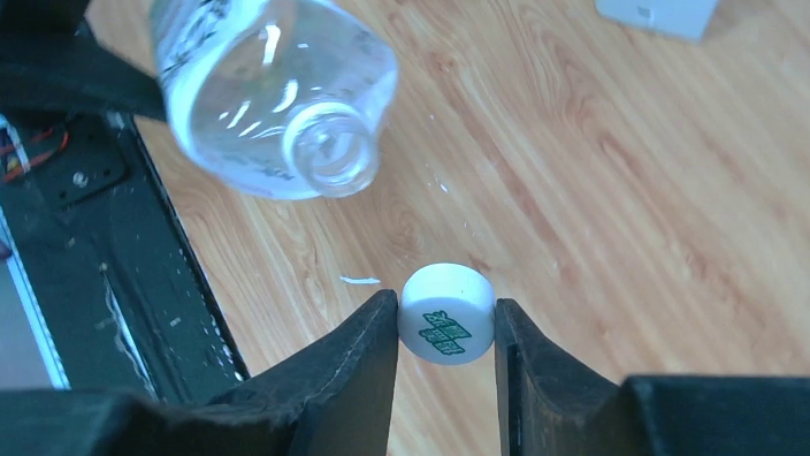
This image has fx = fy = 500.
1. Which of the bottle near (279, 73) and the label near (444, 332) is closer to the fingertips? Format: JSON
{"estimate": "label"}
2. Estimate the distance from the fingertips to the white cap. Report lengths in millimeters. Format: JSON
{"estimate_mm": 12}
